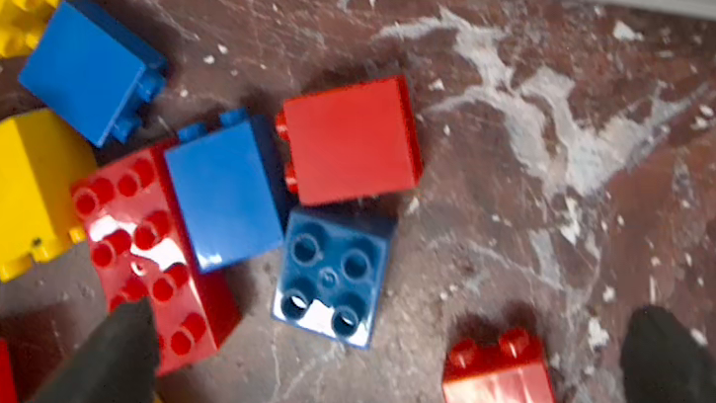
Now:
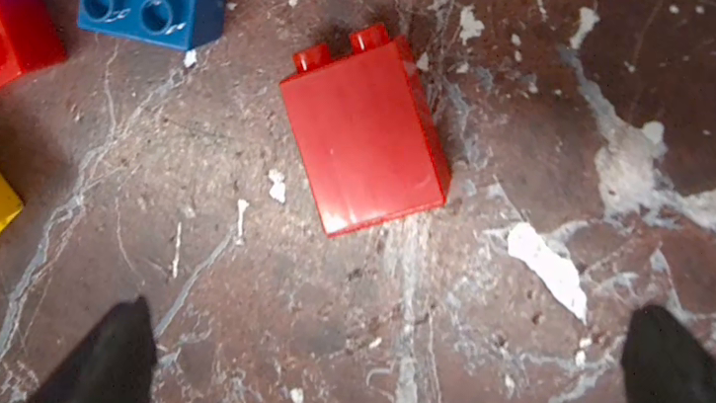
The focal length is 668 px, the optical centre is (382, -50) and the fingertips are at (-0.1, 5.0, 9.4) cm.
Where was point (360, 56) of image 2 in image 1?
[515, 368]
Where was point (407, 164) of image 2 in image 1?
out of view
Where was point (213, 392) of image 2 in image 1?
out of view
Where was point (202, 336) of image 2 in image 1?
out of view
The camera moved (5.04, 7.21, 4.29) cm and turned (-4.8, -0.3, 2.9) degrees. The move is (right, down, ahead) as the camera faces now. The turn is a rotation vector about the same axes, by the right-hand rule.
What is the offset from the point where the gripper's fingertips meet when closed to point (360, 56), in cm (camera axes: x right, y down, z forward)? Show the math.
Same point in image 1: (515, 368)
Lens distortion: small, but non-square pixels can throw off triangulation
Depth by eye ~ 16.2 cm
Right of the camera ~ -0.5 cm
Down from the camera ~ 2.4 cm
Offset = (right, down, depth) - fingertips = (-0.5, 2.4, 16.2) - (-0.1, 5.0, 9.4) = (-0.4, -2.6, 6.8) cm
Between the fingers? no
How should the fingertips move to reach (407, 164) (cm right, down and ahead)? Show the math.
Same point in image 1: out of view, so can't triangulate
Depth by eye ~ 16.1 cm
Right of the camera ~ 0.6 cm
Down from the camera ~ 4.8 cm
Offset = (right, down, depth) - fingertips = (0.6, 4.8, 16.1) - (-0.1, 5.0, 9.4) = (0.7, -0.2, 6.7) cm
Between the fingers? no
